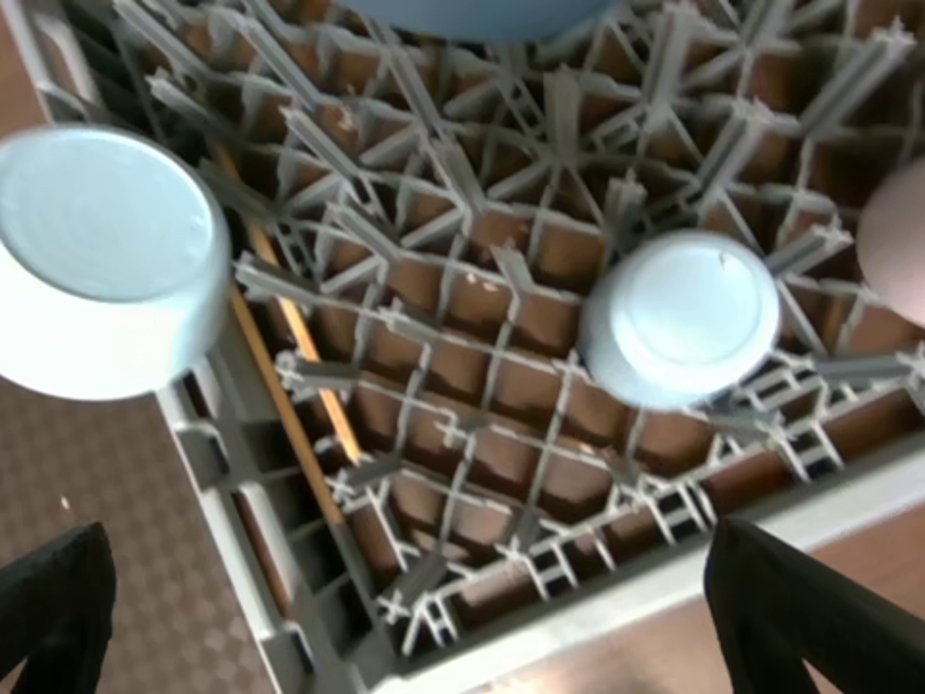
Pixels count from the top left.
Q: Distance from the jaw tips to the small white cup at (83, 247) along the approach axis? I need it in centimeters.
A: 15.7 centimeters
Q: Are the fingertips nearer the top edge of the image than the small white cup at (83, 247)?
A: no
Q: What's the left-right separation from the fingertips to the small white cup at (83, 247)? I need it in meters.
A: left 0.126 meters
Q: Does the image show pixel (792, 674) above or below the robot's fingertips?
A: below
